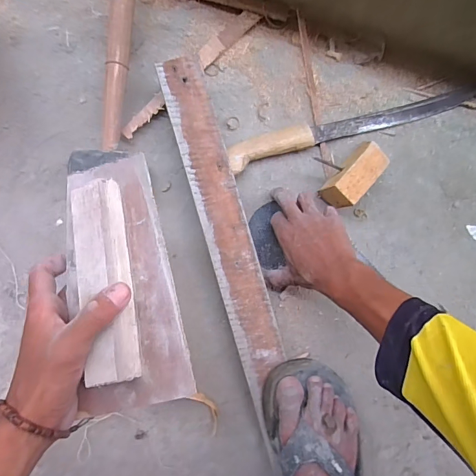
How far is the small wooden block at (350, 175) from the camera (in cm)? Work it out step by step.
Opposite edges: (381, 148), (330, 205)
True span: about 10.7 cm
Apparent span = sqrt((381 - 330)^2 + (205 - 148)^2) = 76 px
Focal length: about 380 px
Distance from the camera = focal length * true span / apparent span = 380 * 10.7 / 76 = 53.5 cm
